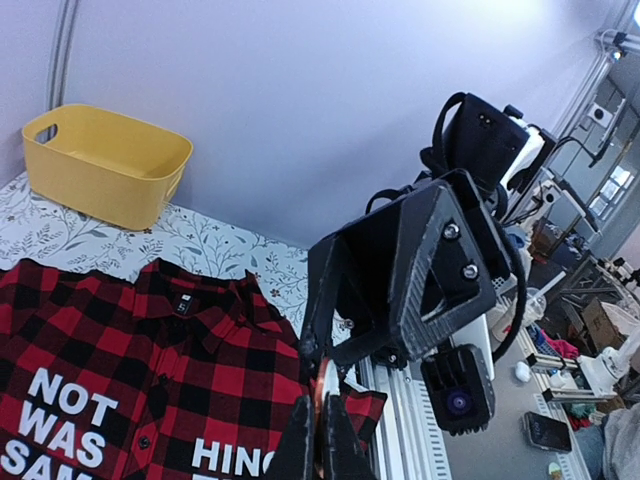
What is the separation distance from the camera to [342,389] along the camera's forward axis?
1.514 ft

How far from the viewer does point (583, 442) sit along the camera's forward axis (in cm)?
53.0

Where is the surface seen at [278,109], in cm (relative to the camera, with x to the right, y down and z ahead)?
(-7.1, -23.2, 59.8)

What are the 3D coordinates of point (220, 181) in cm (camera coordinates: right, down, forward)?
(-20.0, -11.1, 68.1)

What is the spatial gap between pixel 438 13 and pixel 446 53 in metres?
0.077

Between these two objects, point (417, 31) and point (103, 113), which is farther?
point (103, 113)

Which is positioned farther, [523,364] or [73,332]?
[523,364]

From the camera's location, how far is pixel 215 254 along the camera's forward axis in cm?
57.9

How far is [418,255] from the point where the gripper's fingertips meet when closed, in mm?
63

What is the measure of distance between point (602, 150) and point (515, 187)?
24.0cm

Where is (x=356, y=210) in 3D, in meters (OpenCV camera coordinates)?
(0.084, -0.053, 0.725)

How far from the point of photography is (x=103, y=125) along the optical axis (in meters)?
0.589

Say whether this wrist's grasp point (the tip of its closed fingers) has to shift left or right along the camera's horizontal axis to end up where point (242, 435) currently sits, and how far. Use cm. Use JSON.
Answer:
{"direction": "left", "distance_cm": 8.8}

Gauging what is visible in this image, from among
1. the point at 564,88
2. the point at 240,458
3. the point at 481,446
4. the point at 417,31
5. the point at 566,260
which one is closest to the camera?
the point at 240,458

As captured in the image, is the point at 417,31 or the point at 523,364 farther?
the point at 523,364

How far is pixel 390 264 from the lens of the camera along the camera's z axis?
0.583 feet

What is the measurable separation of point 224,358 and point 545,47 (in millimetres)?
796

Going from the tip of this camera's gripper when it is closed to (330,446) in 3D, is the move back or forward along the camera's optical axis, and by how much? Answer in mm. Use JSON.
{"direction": "back", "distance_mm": 28}

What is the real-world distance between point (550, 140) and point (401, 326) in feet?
1.422

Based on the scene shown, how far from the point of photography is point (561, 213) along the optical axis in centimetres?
408.3

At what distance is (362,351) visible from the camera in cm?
15.5

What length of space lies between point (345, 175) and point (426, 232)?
1.845 feet

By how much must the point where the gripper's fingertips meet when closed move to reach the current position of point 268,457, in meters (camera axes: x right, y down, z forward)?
(-0.056, 0.202, 0.238)

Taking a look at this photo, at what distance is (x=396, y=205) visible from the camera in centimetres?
16.1

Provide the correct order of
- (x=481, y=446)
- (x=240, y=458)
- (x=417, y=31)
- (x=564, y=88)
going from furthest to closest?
(x=564, y=88)
(x=417, y=31)
(x=481, y=446)
(x=240, y=458)

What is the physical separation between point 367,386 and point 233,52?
60.4 centimetres

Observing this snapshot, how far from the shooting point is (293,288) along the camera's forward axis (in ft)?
1.962
